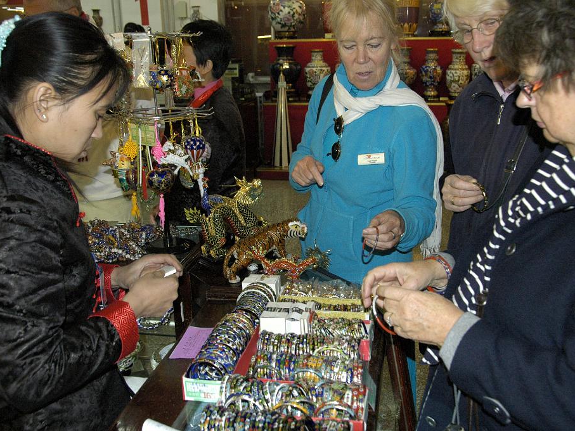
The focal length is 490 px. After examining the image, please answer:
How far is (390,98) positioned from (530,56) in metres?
0.92

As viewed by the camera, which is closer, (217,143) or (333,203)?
(333,203)

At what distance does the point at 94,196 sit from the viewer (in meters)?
2.81

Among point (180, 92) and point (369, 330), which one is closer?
point (369, 330)

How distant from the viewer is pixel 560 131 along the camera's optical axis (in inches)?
36.5

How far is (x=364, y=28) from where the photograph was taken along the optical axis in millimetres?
1813

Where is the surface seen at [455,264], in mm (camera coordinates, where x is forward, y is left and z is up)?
(1308, -455, -133)

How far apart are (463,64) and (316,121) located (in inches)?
160

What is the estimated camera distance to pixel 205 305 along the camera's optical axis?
1.73 m

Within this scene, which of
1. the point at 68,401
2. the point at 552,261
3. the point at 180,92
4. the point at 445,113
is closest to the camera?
the point at 552,261

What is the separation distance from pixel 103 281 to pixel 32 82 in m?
0.70

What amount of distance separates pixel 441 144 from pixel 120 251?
1516 mm

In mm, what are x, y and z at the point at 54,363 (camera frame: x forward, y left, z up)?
(1027, 484, -307)

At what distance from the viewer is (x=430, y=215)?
1785 millimetres

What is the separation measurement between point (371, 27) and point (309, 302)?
41.4 inches

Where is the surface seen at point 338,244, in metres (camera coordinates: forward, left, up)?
(1.94, -0.20, -0.12)

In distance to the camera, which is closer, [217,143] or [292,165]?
[292,165]

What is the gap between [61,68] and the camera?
1.09 m

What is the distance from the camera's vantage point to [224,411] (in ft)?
3.47

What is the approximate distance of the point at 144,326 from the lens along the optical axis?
2166 mm

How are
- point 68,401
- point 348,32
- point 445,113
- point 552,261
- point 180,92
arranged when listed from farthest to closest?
1. point 445,113
2. point 180,92
3. point 348,32
4. point 68,401
5. point 552,261

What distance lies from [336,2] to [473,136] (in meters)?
0.74

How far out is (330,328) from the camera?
1340mm
